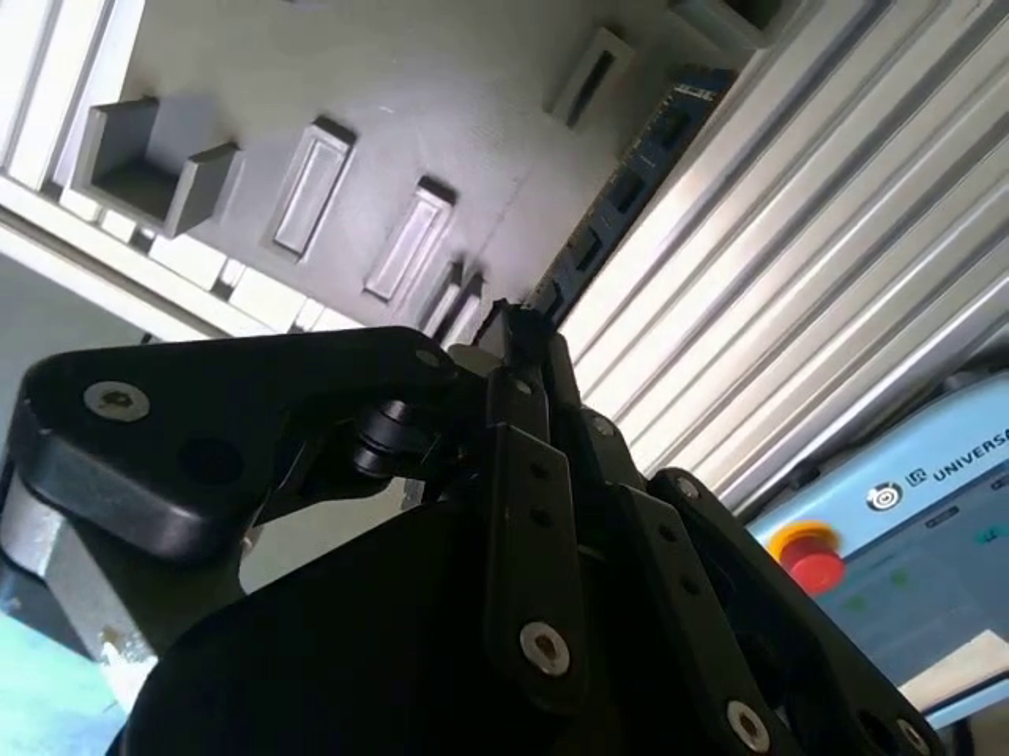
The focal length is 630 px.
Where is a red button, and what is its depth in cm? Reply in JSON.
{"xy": [814, 566], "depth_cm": 31.0}
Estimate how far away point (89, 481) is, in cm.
6.4
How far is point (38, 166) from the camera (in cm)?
26.5
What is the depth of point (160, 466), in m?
0.067
